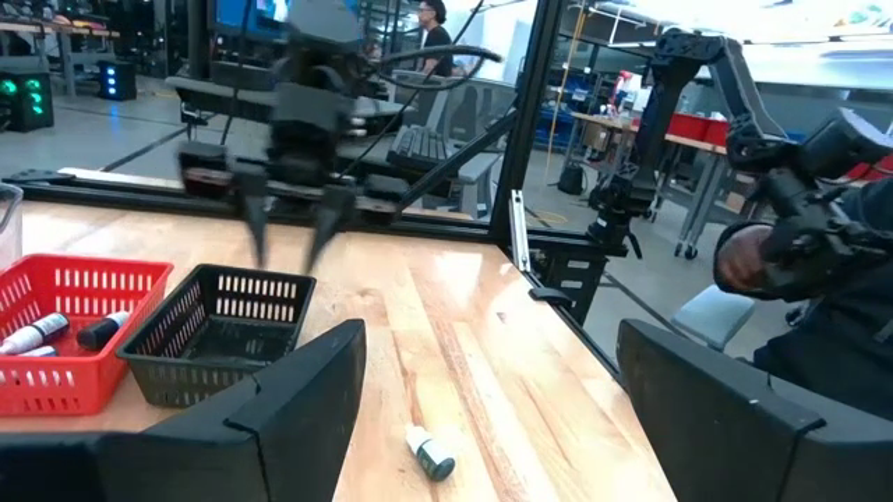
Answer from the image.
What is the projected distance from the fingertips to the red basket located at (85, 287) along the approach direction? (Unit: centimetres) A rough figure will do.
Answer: Approximately 27 cm.
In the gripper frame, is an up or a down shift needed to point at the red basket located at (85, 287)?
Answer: The gripper should go down.
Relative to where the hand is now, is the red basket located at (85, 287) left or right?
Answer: Easy: left.
